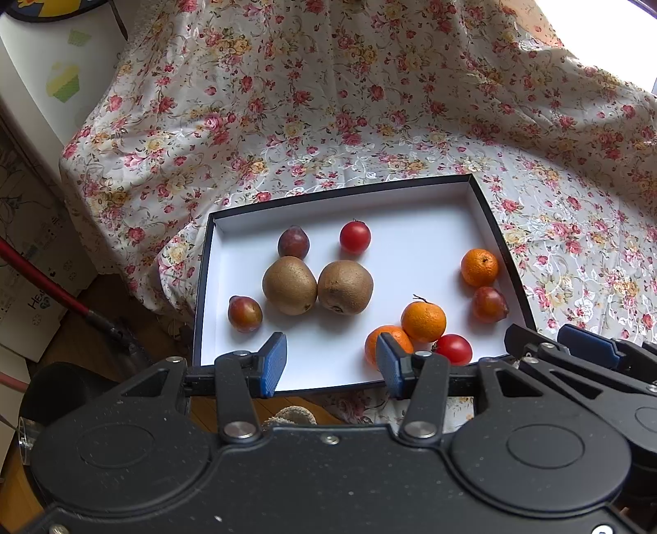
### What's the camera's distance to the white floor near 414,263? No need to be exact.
Looks like 32 centimeters.

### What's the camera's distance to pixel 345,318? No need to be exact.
Looks like 30 centimeters.

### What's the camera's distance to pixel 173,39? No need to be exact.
Looks like 27 centimeters.

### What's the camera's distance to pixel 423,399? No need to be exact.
Looks like 7 centimeters.

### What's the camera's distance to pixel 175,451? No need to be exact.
Looks like 5 centimeters.

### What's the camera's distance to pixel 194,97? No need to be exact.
Looks like 33 centimeters.

